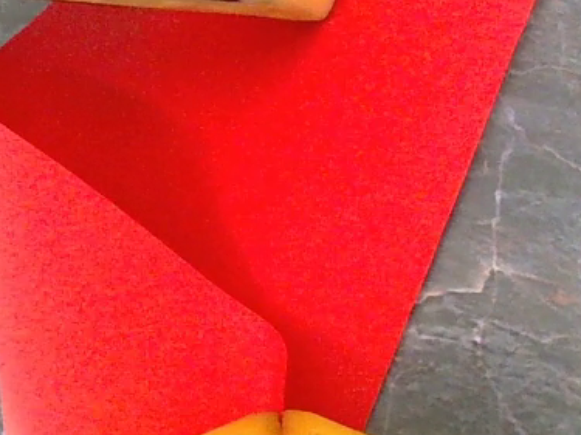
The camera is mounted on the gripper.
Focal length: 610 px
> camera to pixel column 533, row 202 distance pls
around 10.0 cm
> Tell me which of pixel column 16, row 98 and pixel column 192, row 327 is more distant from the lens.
pixel column 16, row 98
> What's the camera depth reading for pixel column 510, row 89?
around 10.6 cm
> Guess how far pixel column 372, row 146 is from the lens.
around 10.4 cm
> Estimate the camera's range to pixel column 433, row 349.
around 9.7 cm
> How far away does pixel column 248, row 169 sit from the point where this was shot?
around 10.9 cm
